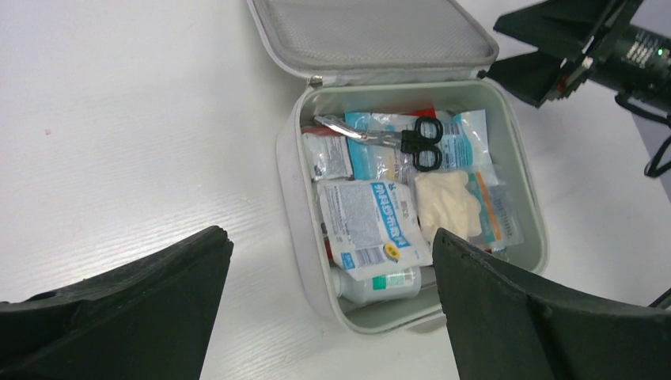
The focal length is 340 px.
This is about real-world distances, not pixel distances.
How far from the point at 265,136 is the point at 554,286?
0.321 meters

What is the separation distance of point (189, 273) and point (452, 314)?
3.54 inches

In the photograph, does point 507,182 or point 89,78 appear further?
point 507,182

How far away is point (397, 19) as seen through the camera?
0.362 meters

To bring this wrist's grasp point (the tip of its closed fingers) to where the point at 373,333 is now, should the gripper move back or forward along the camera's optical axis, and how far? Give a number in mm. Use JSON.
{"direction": "forward", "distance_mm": 127}

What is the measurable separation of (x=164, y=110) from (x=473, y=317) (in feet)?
1.107

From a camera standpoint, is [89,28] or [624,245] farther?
[624,245]

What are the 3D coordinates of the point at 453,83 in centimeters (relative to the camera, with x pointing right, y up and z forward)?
(12.0, 11.8, 36.4)

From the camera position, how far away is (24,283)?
0.273 m

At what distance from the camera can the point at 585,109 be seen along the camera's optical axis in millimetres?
560

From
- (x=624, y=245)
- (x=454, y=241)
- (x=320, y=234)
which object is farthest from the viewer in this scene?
(x=624, y=245)

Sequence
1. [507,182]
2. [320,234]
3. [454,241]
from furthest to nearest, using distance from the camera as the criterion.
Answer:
[507,182], [320,234], [454,241]

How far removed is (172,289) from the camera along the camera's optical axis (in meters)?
0.099

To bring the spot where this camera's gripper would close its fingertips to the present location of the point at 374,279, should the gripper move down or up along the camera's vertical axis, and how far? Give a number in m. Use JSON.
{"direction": "down", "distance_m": 0.062}

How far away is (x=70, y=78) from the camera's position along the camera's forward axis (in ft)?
1.022

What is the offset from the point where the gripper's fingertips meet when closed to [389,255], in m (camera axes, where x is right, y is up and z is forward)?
(0.051, -0.040, 0.171)

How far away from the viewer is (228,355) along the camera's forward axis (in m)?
0.314

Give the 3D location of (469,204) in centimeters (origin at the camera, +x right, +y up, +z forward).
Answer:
(14.1, -1.1, 37.4)

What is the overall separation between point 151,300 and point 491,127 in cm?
40.0

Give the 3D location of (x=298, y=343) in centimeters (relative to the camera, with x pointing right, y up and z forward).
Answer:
(-4.1, -14.8, 33.7)

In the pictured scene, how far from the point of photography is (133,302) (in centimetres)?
8.1

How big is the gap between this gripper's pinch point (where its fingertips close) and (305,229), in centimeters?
15.3

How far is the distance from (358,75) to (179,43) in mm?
193

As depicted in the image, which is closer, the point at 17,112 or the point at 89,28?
the point at 17,112

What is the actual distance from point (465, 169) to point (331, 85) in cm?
18.6

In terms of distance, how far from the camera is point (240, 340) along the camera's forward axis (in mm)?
320

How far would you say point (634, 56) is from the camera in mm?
312
